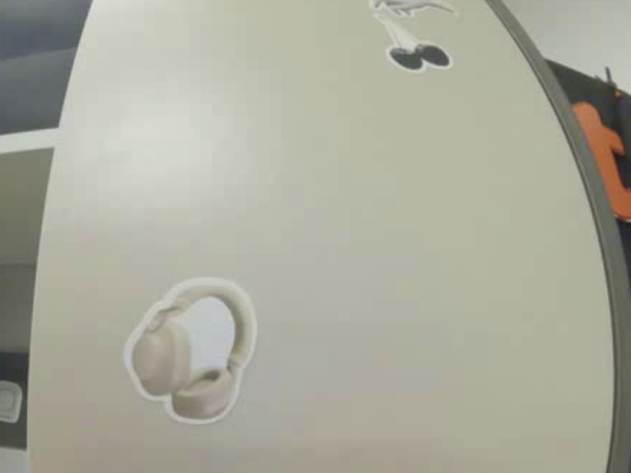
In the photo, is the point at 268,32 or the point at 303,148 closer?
the point at 303,148

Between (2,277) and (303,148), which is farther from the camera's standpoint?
(2,277)

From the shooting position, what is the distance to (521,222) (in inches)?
8.03

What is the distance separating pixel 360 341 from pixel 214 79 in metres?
0.148

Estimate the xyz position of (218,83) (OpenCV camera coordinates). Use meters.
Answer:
(-0.041, -0.083, 0.204)

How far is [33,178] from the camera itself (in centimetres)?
26.3

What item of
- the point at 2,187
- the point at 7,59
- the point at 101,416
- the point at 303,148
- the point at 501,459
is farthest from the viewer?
the point at 7,59

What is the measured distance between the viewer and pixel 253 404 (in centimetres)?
14.7

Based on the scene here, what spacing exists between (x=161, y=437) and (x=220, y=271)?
0.235 feet

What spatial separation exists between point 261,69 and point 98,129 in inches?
3.33

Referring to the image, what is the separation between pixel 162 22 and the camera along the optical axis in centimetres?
22.1

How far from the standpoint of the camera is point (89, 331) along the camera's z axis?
0.478ft

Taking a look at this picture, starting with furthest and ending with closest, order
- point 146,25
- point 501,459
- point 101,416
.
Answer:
point 146,25, point 501,459, point 101,416

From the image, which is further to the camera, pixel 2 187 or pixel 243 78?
pixel 2 187

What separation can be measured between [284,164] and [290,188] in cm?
1.3

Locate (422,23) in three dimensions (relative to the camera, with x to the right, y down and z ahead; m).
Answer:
(0.074, -0.150, 0.256)

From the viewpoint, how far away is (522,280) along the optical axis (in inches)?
7.53

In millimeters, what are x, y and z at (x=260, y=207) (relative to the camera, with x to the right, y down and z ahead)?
(-21, -13, 179)

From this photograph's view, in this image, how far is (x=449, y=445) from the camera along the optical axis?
15.4 centimetres

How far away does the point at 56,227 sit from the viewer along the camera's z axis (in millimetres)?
160

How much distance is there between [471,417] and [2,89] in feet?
1.661

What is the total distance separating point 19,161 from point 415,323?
24.6 centimetres

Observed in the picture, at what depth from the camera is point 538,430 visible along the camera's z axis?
16.4cm
